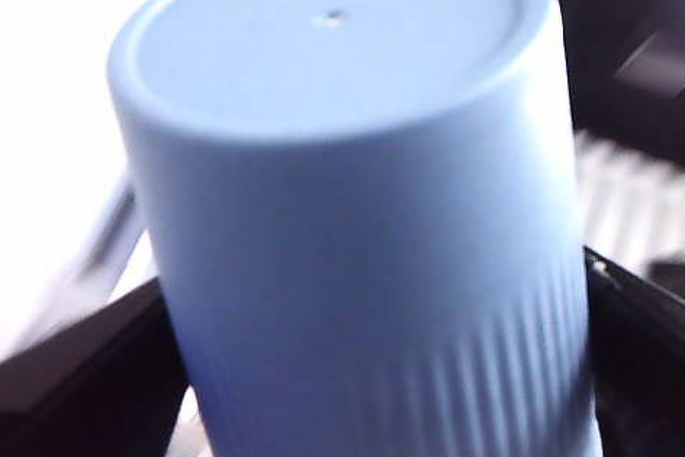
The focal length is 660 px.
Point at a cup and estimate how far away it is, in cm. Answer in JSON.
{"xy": [343, 110], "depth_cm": 7.4}
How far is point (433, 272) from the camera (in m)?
0.079
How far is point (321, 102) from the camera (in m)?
0.075
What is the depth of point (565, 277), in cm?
9.4
